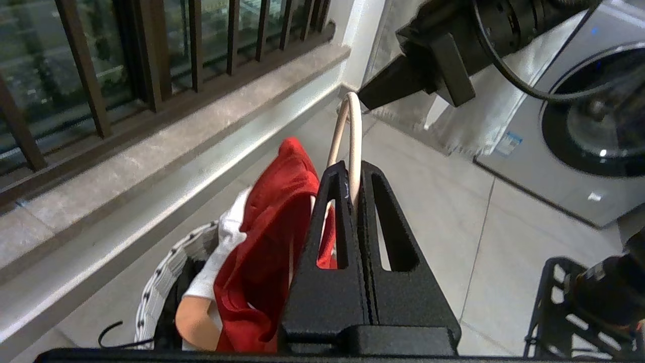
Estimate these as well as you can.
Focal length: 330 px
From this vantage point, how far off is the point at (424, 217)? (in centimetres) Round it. 122 centimetres
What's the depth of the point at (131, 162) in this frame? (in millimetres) 715 millimetres
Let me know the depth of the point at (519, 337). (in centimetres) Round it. 98 centimetres
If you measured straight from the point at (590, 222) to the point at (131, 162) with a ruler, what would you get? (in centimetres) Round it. 172 centimetres
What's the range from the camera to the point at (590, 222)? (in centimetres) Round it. 139 centimetres
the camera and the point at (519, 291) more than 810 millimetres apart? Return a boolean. True
